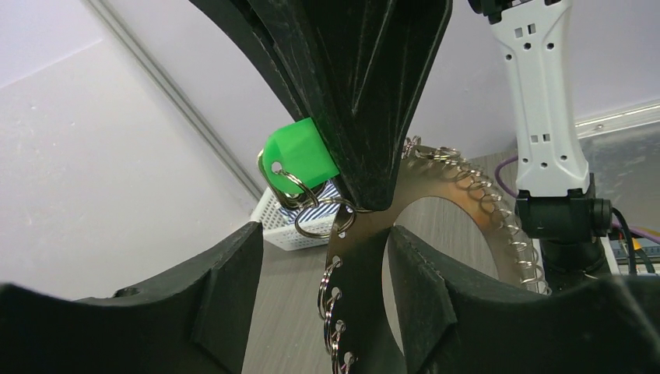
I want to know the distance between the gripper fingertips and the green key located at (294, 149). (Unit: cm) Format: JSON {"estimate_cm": 5.1}
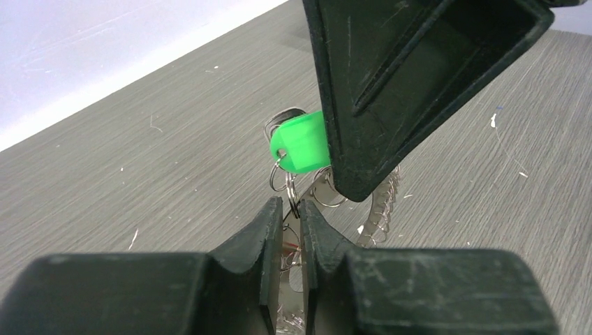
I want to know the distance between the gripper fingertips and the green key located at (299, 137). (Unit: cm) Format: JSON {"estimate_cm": 4.5}
